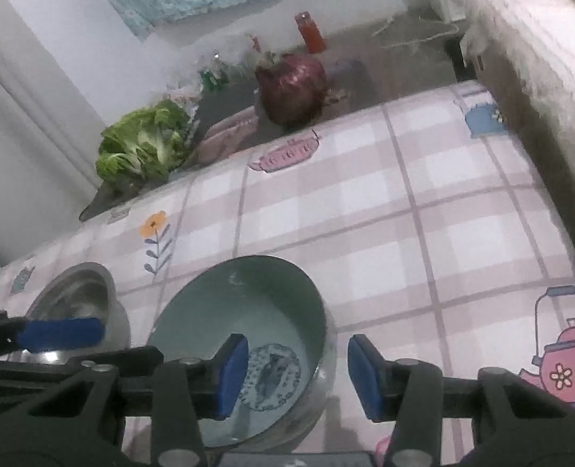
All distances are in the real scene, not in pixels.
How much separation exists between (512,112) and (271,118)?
12.00 inches

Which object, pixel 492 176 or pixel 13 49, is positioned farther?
pixel 13 49

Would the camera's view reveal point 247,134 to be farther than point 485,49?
Yes

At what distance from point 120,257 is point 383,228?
28.3 centimetres

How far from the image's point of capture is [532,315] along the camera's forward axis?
0.189 metres

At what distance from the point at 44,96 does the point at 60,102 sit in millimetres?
86

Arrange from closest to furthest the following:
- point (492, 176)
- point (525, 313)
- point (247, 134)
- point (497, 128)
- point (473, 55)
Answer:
point (525, 313)
point (492, 176)
point (497, 128)
point (473, 55)
point (247, 134)

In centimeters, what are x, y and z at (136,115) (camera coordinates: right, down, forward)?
(-23.9, -18.9, 57.9)

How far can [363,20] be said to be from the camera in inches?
66.84

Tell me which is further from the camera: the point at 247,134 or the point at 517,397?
the point at 247,134

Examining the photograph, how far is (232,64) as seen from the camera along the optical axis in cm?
164.8

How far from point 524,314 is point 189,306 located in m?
0.191

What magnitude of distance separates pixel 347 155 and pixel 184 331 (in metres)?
0.212

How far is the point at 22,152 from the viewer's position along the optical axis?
139.2 centimetres

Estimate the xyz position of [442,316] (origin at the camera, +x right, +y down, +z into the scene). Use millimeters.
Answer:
(90, 48, 214)

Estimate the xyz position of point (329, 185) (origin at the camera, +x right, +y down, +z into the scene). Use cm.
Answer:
(3.5, -4.0, 32.8)

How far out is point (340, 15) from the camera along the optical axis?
5.526ft

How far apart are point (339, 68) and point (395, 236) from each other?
1.278 ft

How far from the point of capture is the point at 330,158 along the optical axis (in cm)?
35.2

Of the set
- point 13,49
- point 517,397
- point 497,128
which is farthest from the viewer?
point 13,49

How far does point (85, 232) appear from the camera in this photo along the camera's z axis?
1.594ft

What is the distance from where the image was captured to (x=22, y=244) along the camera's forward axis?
131.9 centimetres

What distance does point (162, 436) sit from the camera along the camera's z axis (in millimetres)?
61
